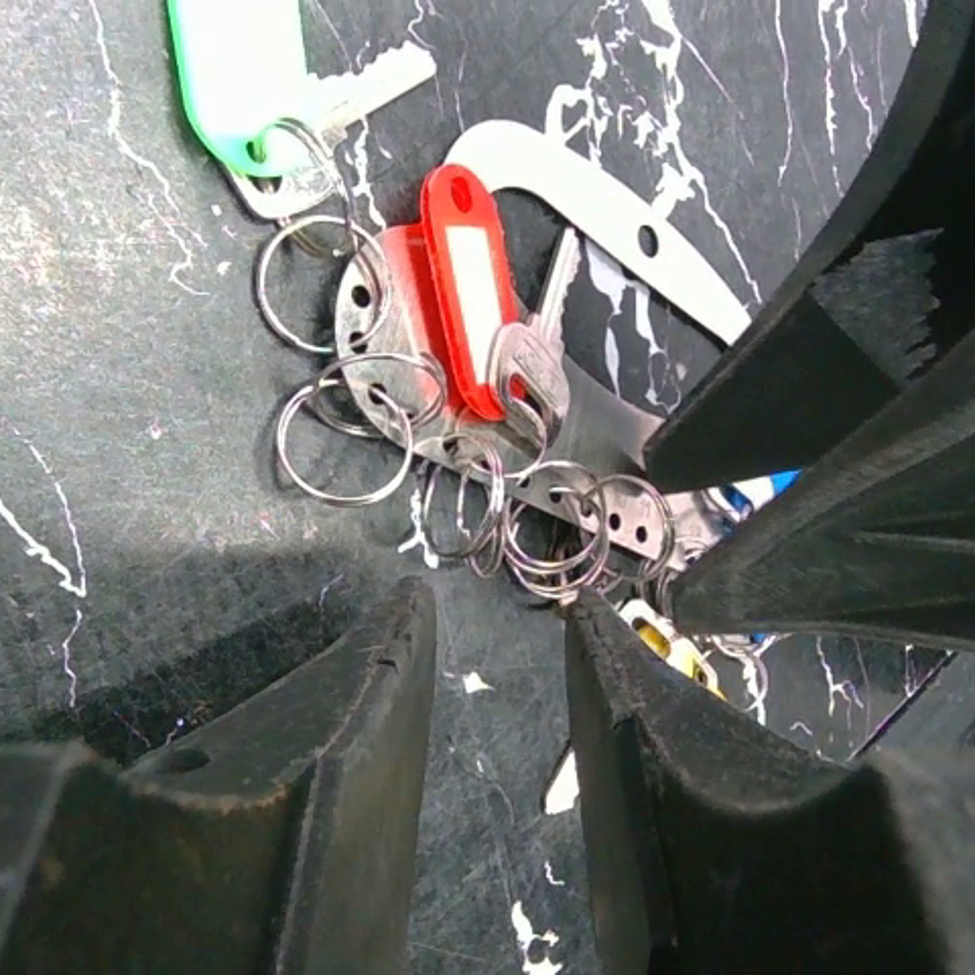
Suppose the picture is reflected across a vertical line. Would the green tag at (x=254, y=55) then sit to the right or left of the red tag at (x=458, y=204)?
right
If the column index for the red tag at (x=458, y=204) were accidentally copied from the green tag at (x=254, y=55), would it be too small or too large, with columns numbered left to right?
too small
